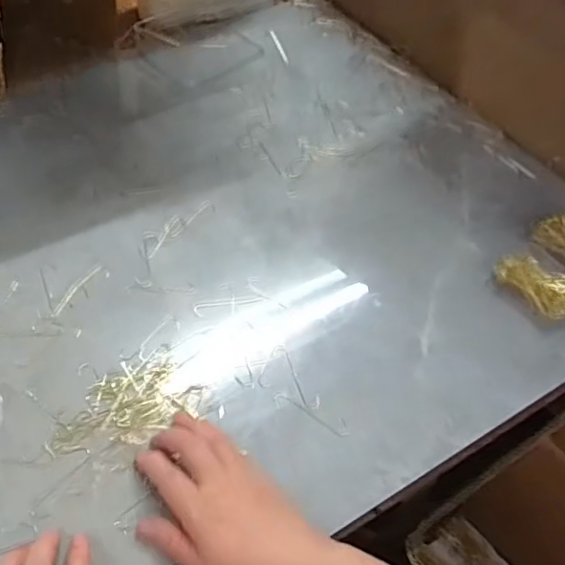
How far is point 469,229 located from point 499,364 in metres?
0.164

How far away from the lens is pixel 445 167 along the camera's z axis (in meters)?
0.716

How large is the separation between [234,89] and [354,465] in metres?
0.488

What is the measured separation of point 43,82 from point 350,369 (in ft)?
1.645

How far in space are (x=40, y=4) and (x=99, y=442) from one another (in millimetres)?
658

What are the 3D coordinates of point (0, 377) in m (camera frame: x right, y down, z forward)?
(-0.231, 0.077, 0.435)

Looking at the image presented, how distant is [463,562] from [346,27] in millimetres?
792

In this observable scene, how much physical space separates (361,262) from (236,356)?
0.172 metres

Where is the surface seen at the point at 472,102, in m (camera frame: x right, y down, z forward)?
(0.219, -0.208, 0.809)

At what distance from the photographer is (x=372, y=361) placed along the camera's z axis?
1.712ft

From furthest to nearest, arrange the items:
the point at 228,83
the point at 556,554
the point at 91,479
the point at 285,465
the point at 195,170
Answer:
the point at 556,554
the point at 228,83
the point at 195,170
the point at 285,465
the point at 91,479

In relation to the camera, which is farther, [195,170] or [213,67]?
[213,67]

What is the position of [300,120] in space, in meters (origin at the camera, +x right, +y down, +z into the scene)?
(0.012, -0.179, 0.725)

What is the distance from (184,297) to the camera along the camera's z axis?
52.4 cm

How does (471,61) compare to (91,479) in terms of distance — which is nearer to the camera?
(91,479)

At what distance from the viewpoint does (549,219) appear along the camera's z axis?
2.114 ft

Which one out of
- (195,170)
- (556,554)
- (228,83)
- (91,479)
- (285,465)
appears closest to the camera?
(91,479)

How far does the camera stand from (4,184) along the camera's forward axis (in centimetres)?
57.8

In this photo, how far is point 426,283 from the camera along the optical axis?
597mm

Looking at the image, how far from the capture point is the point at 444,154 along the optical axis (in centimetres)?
72.8

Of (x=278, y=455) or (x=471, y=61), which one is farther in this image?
(x=471, y=61)

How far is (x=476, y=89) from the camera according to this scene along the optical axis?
2.617 feet

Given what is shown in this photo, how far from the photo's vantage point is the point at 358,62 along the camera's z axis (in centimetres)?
83.5
